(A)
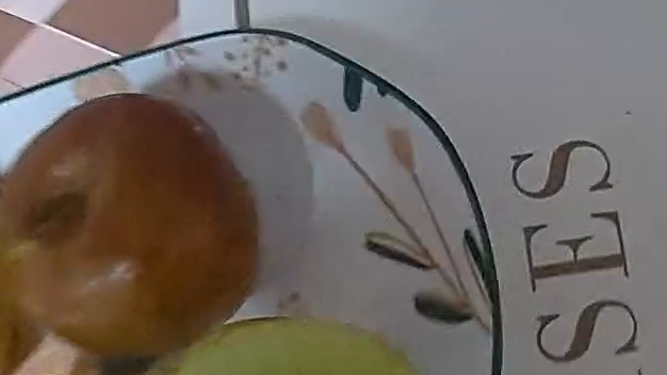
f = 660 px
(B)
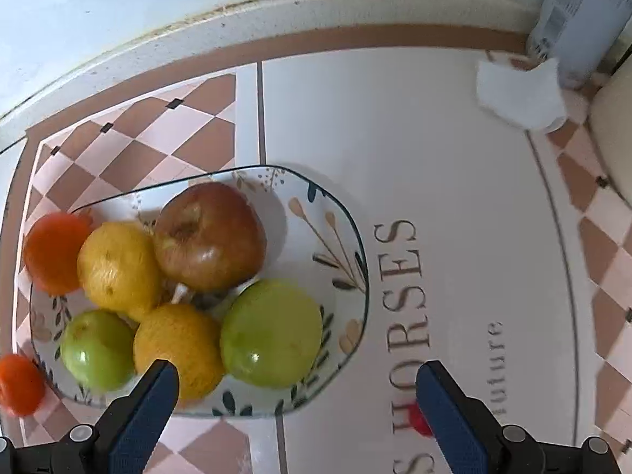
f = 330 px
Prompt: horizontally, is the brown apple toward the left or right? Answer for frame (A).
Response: Left.

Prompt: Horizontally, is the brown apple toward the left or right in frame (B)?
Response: Left.

